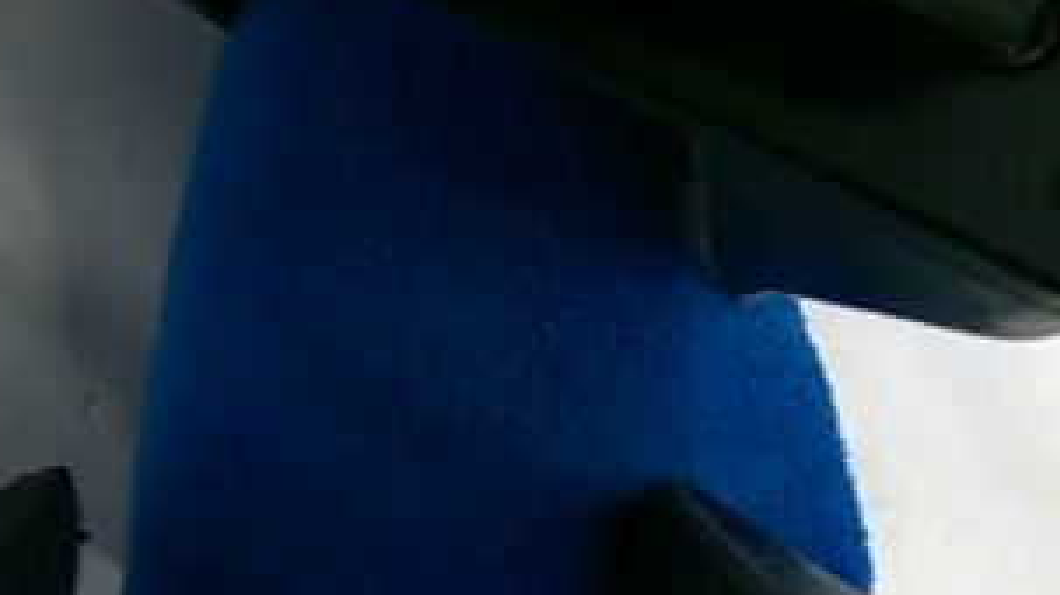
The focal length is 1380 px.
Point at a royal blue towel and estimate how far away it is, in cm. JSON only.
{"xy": [442, 337], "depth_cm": 13.0}
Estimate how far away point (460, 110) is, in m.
0.127
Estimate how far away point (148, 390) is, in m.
0.144
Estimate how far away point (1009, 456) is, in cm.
23.5
